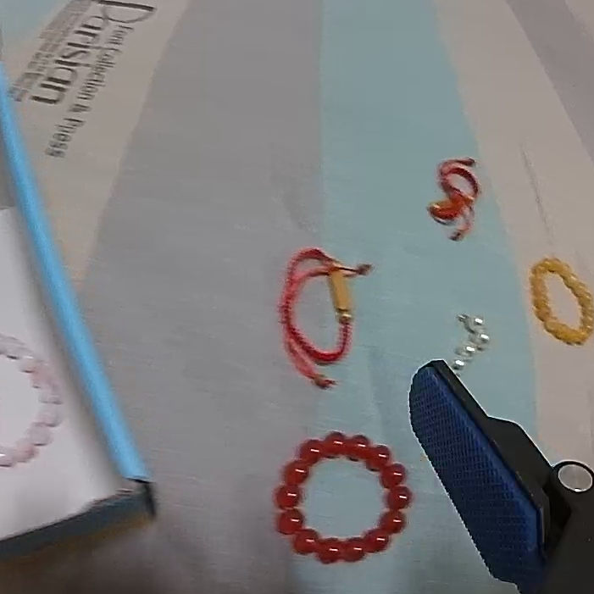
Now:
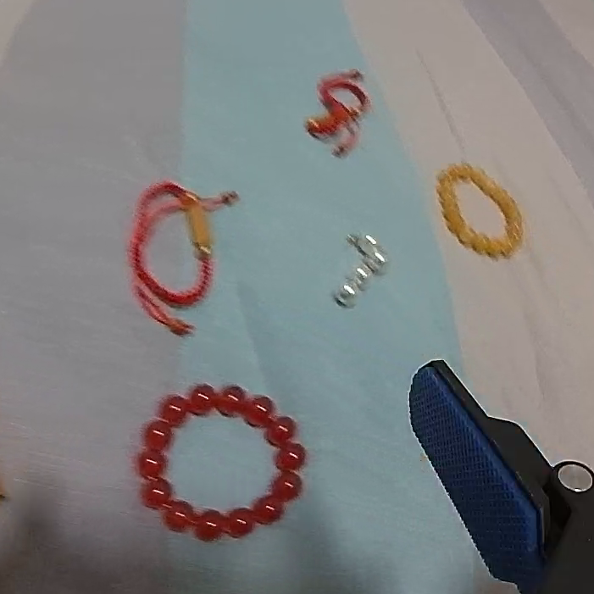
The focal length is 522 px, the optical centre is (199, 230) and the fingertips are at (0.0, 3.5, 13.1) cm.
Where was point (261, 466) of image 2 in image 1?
[375, 504]
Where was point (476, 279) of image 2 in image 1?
[555, 361]
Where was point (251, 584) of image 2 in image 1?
out of view
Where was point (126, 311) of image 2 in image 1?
[275, 362]
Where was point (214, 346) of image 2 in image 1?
[347, 400]
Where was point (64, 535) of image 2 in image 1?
[205, 551]
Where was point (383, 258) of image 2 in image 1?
[486, 337]
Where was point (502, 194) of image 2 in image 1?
[582, 288]
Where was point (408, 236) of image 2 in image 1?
[505, 320]
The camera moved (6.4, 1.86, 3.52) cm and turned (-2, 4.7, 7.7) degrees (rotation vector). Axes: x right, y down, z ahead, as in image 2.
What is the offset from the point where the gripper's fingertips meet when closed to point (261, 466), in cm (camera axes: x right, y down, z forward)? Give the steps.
In image 1: (375, 504)
Lens distortion: too large to triangulate
Estimated depth ≈ 21.5 cm
Right of the camera ≈ 2.8 cm
Down from the camera ≈ 10.5 cm
From the fingertips = (right, down, depth) - fingertips = (2.8, 10.5, 21.5) - (0.0, 3.5, 13.1) = (2.8, 7.0, 8.4) cm
If I closed now, would that point be between the fingertips? no
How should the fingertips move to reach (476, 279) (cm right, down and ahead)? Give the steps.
In image 1: (555, 361)
Lens distortion: too large to triangulate
Estimated depth ≈ 26.7 cm
Right of the camera ≈ 15.8 cm
Down from the camera ≈ 2.8 cm
From the fingertips = (right, down, depth) - fingertips = (15.8, 2.8, 26.7) - (0.0, 3.5, 13.1) = (15.8, -0.7, 13.6) cm
If I closed now, would that point be between the fingertips? no
